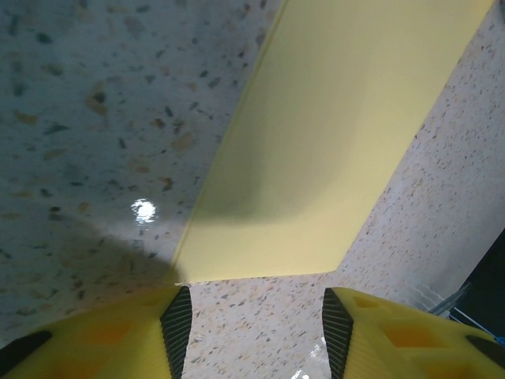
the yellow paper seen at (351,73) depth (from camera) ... 9.4 cm
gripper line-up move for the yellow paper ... right 2.9 cm, up 6.2 cm
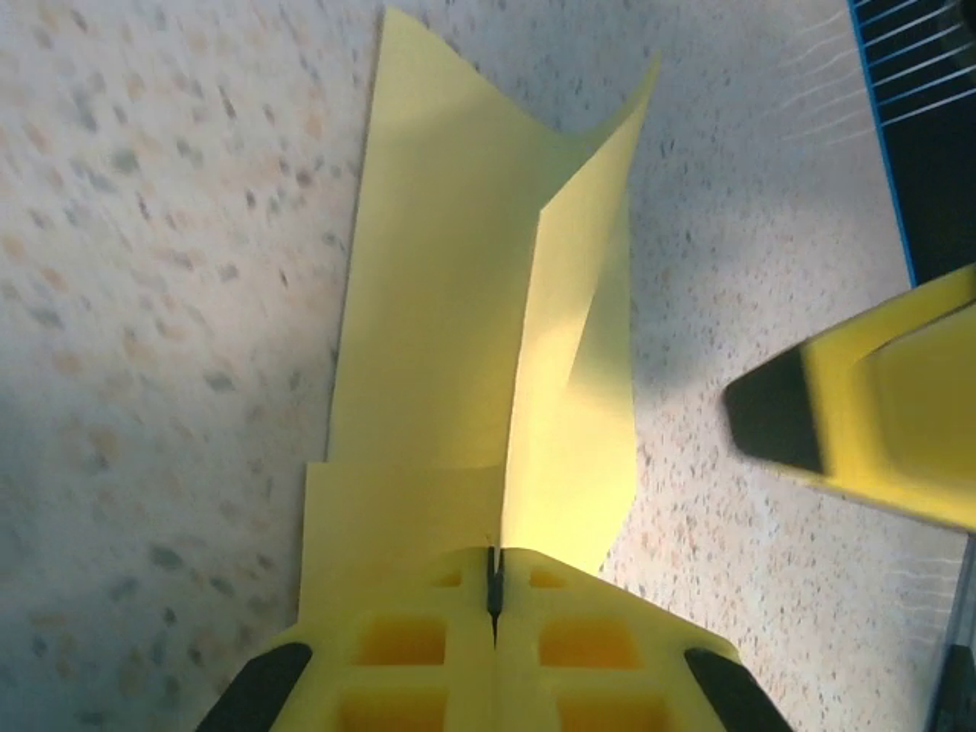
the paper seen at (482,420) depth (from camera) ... 13.0 cm
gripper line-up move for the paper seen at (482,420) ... left 0.3 cm, up 0.3 cm
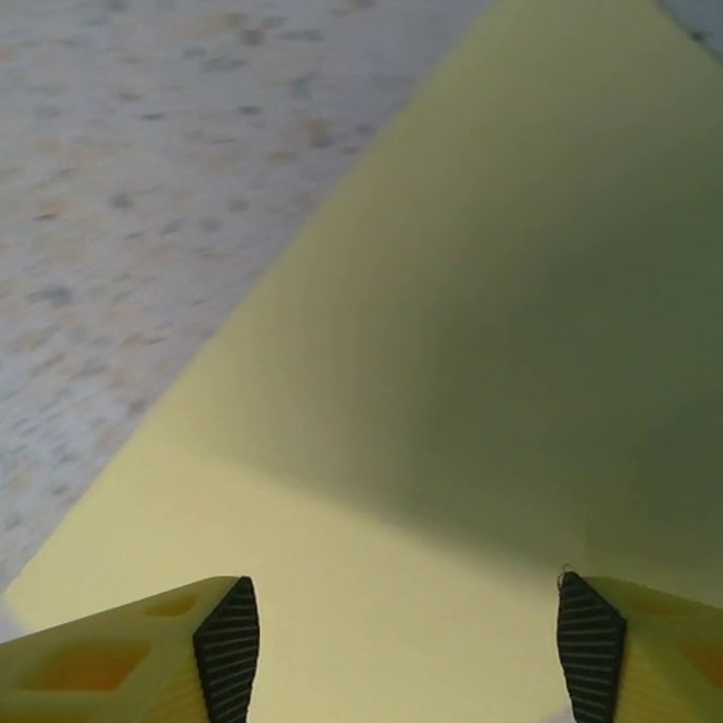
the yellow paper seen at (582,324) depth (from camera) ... 9.8 cm
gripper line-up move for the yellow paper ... right 2.8 cm, up 3.7 cm
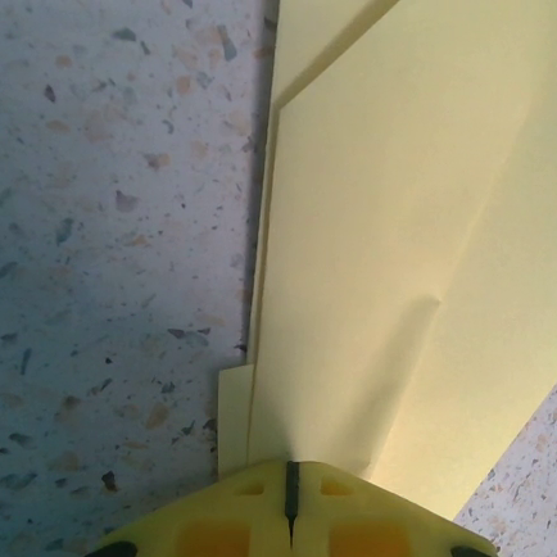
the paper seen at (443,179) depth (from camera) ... 9.7 cm
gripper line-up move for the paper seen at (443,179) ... right 2.9 cm, up 5.1 cm
